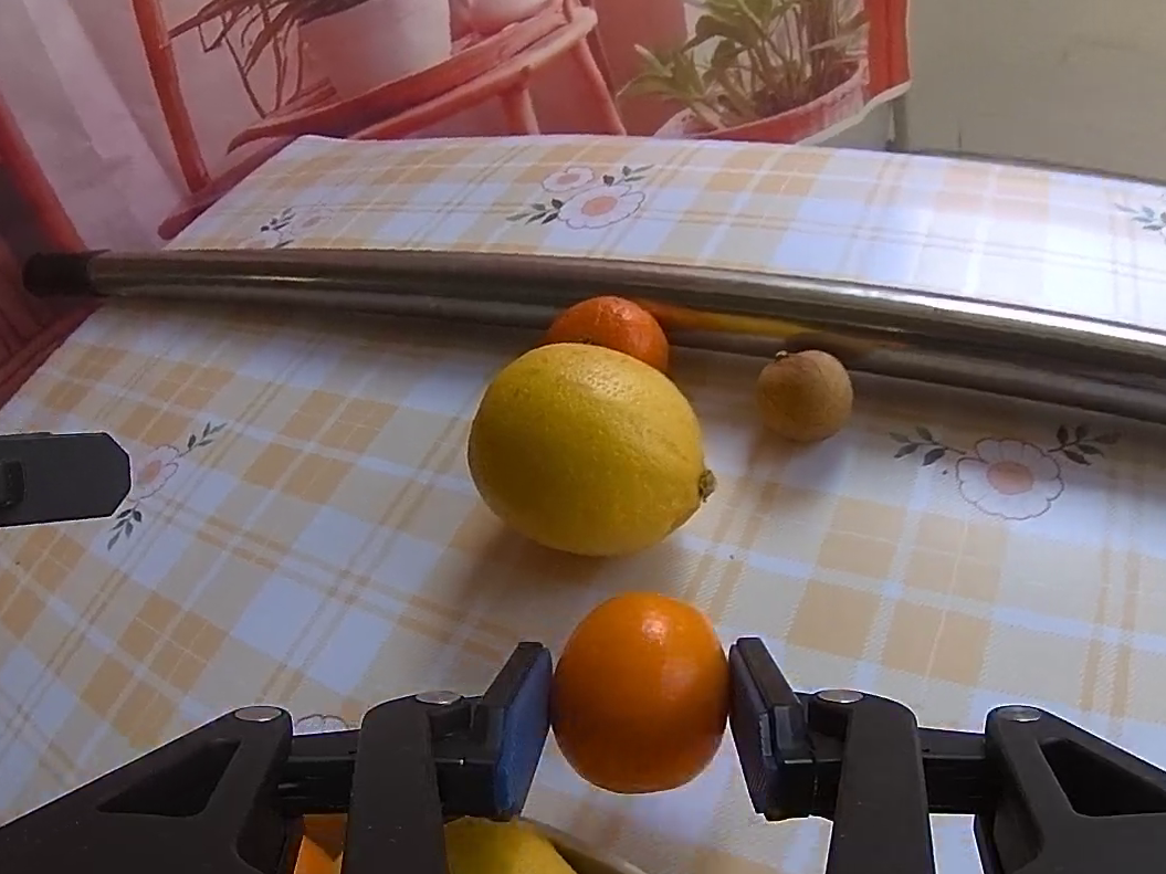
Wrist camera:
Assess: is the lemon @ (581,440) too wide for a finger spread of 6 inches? no
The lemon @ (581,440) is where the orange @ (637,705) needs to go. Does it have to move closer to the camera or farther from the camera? farther
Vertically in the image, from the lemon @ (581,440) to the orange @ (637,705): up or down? down
